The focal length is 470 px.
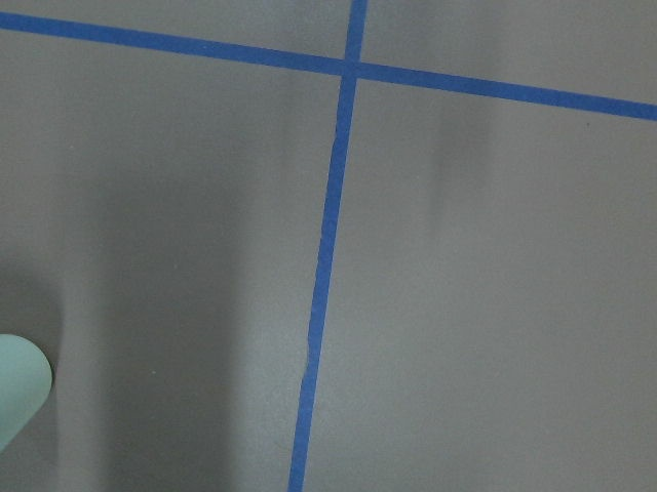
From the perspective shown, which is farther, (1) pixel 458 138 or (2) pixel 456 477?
(2) pixel 456 477

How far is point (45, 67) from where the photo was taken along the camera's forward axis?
295mm

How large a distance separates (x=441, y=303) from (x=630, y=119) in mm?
175

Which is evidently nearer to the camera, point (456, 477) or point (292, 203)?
point (292, 203)

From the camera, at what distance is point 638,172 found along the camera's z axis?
31.7cm

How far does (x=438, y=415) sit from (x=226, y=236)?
19.0cm

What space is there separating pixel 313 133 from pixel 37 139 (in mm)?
175

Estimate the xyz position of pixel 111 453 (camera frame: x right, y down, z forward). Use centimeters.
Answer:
(-14.7, 14.2, 32.0)

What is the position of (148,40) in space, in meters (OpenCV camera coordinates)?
(-0.113, -0.128, 0.296)

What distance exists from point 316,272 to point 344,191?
5.7 cm

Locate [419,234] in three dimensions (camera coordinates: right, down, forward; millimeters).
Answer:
(60, -7, 315)

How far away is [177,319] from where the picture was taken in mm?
314

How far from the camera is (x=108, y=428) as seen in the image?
1.045ft

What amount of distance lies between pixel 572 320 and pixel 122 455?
1.052 feet

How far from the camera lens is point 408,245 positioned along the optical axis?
31.5 centimetres

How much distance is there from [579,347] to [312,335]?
0.607 feet

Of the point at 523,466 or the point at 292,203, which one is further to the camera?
the point at 523,466

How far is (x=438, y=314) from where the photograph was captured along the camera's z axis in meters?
0.32

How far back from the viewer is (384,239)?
31.4cm

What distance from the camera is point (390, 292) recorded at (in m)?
0.32

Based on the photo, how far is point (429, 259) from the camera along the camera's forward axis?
12.48 inches
